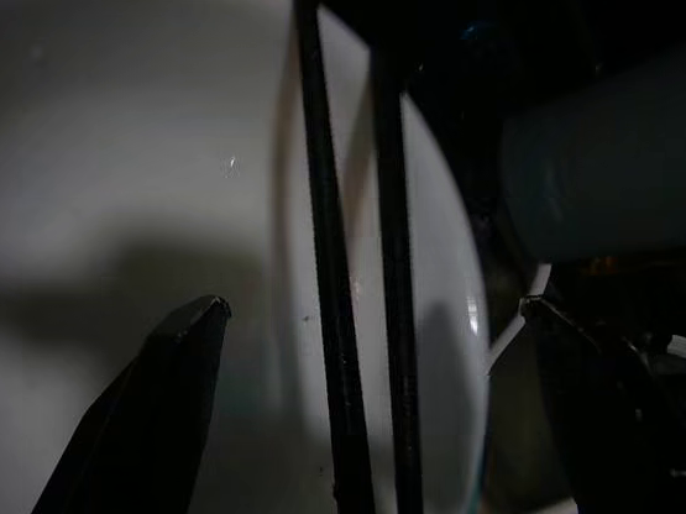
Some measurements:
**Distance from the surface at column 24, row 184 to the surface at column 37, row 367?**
38 mm

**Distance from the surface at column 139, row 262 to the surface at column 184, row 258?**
11 mm

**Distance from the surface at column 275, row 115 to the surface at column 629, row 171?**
226 mm

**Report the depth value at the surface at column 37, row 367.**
104 mm

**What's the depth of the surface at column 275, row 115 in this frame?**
126 mm

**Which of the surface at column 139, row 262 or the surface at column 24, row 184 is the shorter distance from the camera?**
the surface at column 24, row 184

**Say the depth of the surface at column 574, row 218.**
302 mm

